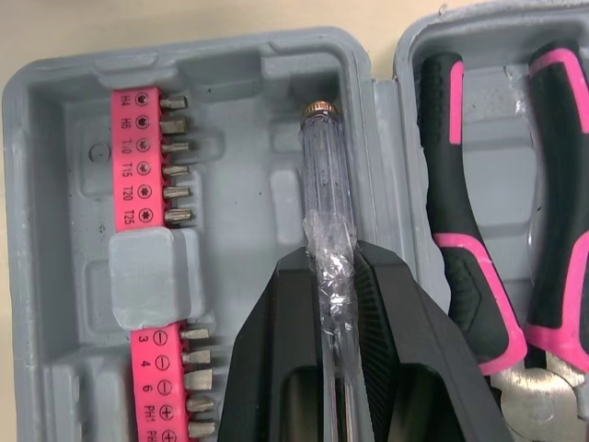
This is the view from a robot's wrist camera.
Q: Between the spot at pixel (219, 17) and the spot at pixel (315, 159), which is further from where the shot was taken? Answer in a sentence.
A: Between the spot at pixel (315, 159) and the spot at pixel (219, 17), the more distant from the lens is the spot at pixel (219, 17).
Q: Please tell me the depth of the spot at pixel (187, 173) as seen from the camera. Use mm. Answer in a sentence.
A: The range from the camera to the spot at pixel (187, 173) is 121 mm.
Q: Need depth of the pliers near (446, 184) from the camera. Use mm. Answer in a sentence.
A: The pliers near (446, 184) have a depth from the camera of 113 mm.
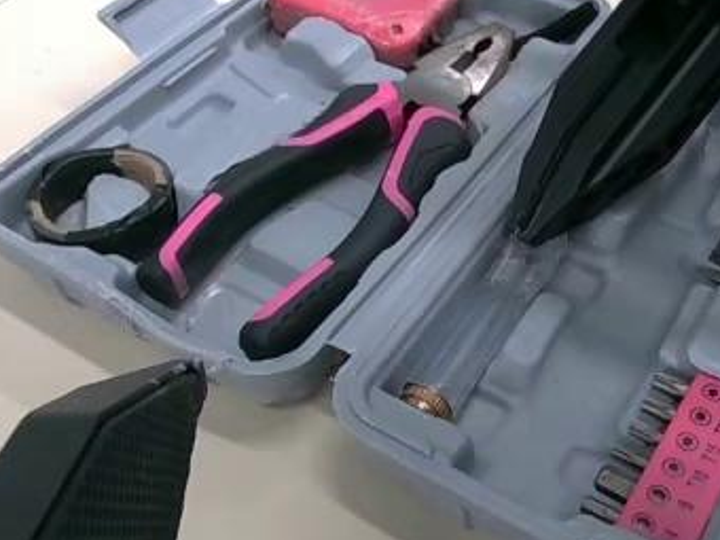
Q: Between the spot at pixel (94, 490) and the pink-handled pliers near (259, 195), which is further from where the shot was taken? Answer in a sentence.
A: Between the pink-handled pliers near (259, 195) and the spot at pixel (94, 490), the more distant from the lens is the pink-handled pliers near (259, 195).
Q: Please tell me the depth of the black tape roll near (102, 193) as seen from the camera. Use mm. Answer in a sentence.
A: The range from the camera to the black tape roll near (102, 193) is 260 mm.
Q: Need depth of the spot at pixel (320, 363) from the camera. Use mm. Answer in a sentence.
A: The spot at pixel (320, 363) has a depth from the camera of 208 mm.
